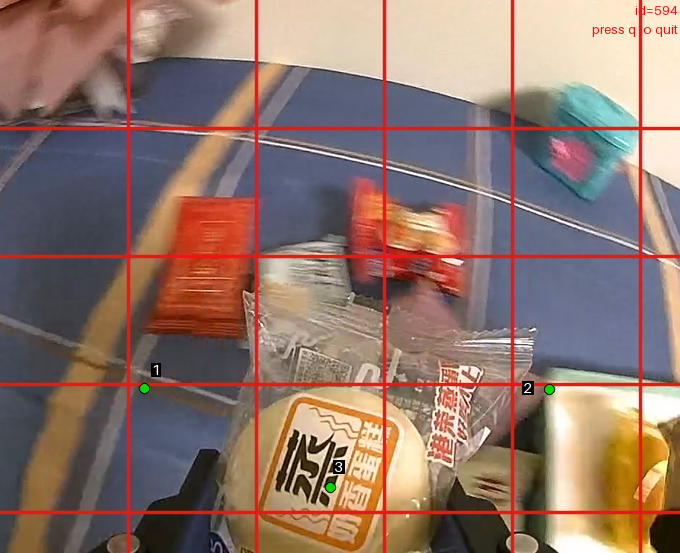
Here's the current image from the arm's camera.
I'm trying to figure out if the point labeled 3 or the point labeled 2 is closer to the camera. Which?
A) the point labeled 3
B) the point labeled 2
A
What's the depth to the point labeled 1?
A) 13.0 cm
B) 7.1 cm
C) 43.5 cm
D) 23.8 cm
D
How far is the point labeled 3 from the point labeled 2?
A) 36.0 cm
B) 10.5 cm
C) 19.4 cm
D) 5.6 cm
C
